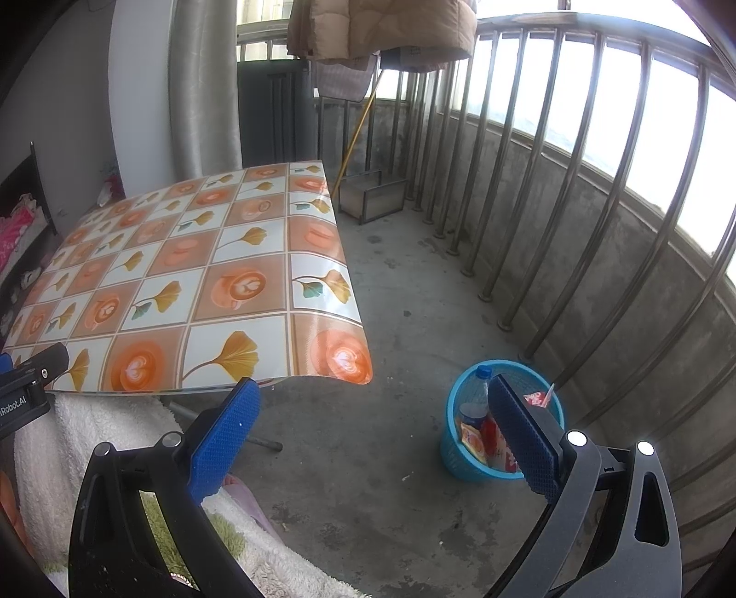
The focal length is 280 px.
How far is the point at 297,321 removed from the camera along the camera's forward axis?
0.703ft

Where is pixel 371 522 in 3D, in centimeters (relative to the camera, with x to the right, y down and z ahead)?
(-1.1, 44.1, 44.0)

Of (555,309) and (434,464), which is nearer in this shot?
(434,464)

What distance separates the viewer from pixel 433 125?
1.160 meters

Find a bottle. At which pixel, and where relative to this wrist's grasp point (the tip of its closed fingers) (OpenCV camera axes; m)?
(481, 384), offset (0.199, 0.120, 0.373)

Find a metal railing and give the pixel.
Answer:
[565,194]

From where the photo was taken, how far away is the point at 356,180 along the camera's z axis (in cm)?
139.1

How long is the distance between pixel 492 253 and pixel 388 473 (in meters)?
0.811

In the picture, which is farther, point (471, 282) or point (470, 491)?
point (471, 282)

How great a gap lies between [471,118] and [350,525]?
4.294 ft

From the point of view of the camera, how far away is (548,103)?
49.8 cm

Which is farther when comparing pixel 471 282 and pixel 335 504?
pixel 471 282

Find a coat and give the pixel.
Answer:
[381, 27]

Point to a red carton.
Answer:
(536,398)

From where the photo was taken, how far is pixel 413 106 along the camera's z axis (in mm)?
1291

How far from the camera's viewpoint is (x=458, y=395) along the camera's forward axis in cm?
46.8

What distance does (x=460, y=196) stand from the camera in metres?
1.093

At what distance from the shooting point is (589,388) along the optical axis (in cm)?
62.3

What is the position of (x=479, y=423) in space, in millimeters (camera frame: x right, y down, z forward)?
(188, 222, 462)

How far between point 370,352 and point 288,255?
0.525m

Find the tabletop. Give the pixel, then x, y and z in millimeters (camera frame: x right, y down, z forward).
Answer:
[183,285], at (-194, -17, 234)

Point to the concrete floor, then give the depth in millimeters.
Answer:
(405, 285), 989 millimeters

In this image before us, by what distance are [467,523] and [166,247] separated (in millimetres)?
727
